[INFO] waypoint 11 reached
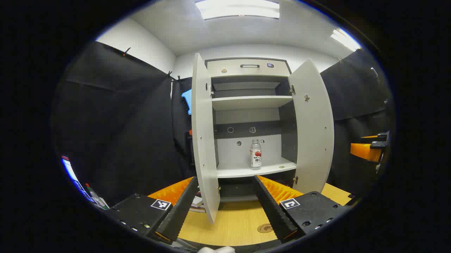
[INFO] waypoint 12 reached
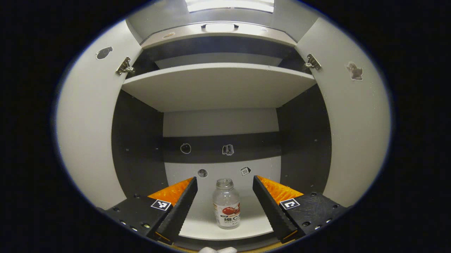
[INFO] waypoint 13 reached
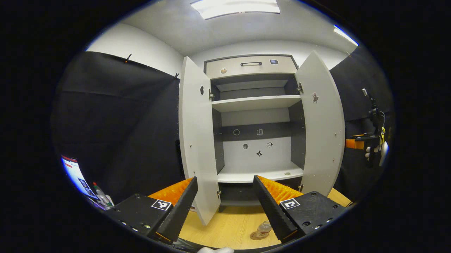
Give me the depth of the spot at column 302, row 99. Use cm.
43.6
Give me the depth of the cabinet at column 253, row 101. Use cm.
51.8
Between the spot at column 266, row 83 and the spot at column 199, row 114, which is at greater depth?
spot at column 266, row 83
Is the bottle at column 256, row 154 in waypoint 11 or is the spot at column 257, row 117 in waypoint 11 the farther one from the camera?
spot at column 257, row 117 in waypoint 11
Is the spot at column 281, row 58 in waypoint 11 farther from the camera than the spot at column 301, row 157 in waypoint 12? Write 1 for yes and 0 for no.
1
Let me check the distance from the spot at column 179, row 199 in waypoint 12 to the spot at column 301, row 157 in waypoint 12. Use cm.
34.5
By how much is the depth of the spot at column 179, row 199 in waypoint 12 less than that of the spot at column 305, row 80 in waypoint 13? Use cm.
27.7
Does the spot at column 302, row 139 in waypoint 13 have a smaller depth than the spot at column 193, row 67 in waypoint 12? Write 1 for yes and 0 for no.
0
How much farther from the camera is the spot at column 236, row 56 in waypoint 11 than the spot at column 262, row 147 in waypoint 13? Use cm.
85.3
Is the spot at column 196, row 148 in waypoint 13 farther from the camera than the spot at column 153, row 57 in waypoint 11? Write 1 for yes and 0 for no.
0
